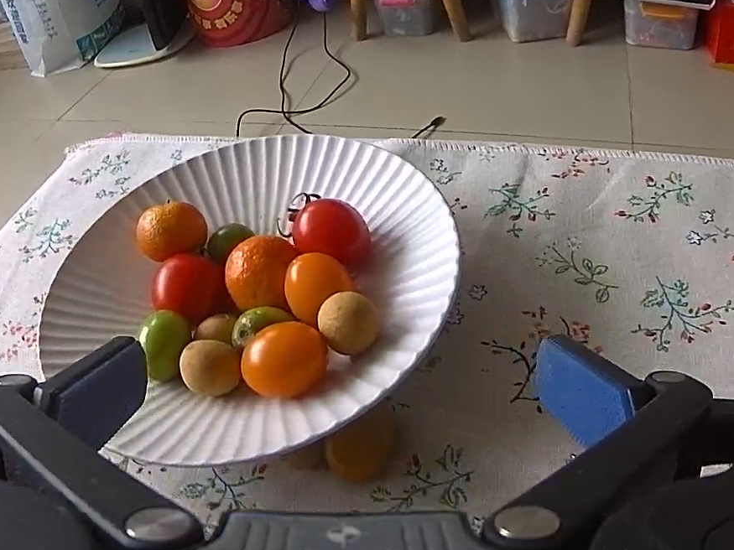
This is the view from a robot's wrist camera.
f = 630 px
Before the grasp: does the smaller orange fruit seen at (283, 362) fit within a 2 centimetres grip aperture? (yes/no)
No.
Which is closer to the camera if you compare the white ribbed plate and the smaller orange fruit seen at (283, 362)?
The smaller orange fruit.
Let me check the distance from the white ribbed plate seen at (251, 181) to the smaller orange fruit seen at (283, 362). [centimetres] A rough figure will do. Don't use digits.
Fifteen centimetres.
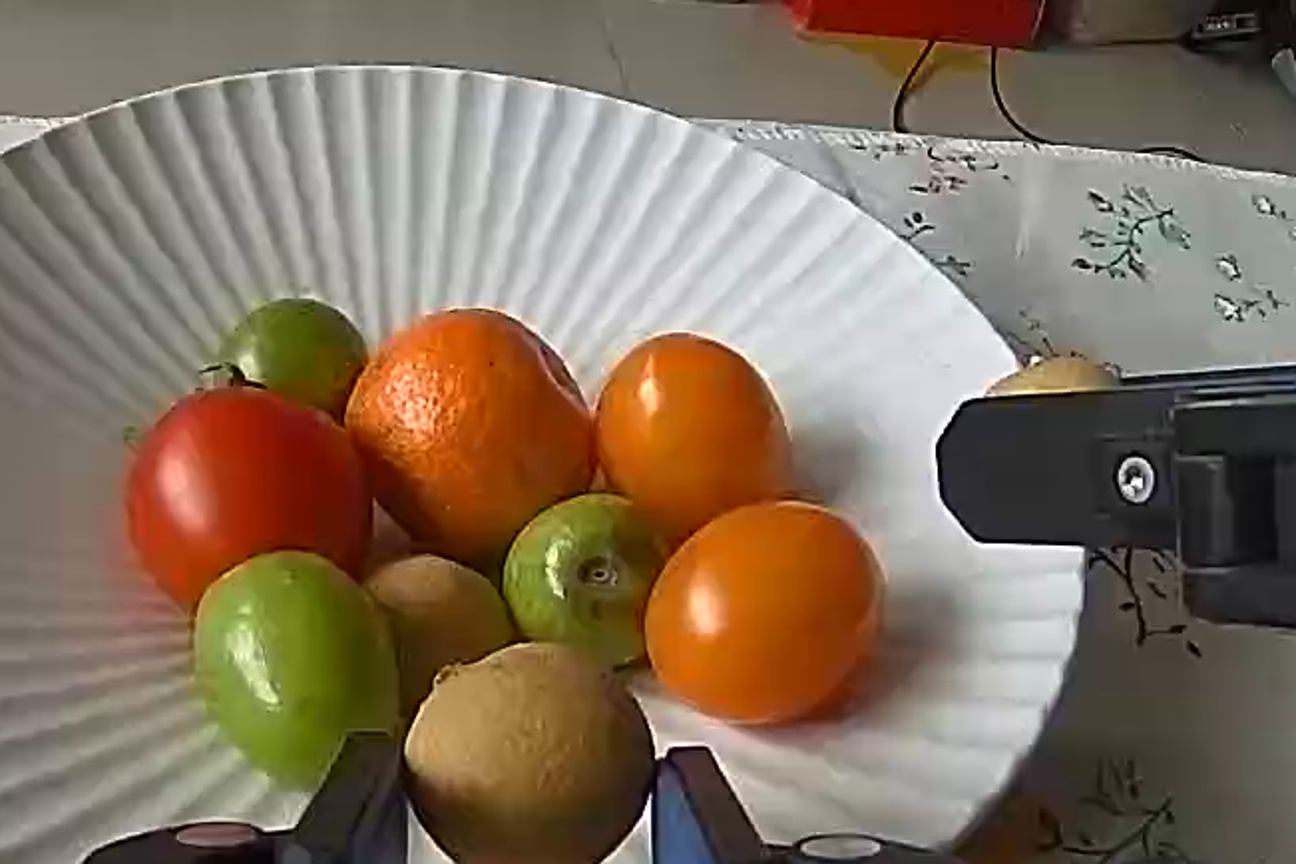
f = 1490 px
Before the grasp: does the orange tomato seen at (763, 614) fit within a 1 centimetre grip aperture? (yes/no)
No.
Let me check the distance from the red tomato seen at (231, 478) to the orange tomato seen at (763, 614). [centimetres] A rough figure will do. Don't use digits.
Eight centimetres.
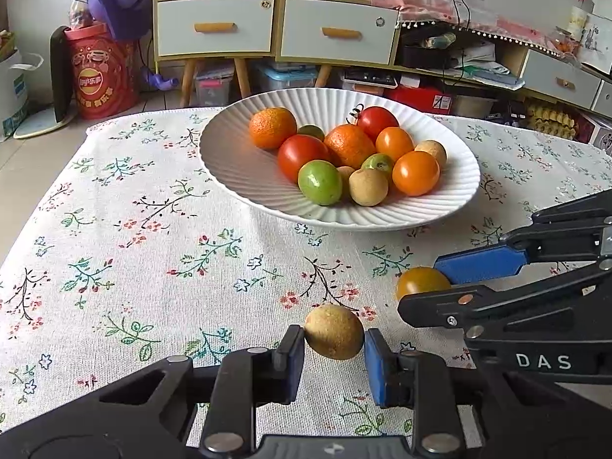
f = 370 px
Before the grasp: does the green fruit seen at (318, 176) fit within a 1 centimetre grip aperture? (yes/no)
No.
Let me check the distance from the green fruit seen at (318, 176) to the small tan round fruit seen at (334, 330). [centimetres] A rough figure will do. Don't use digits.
Eleven centimetres.
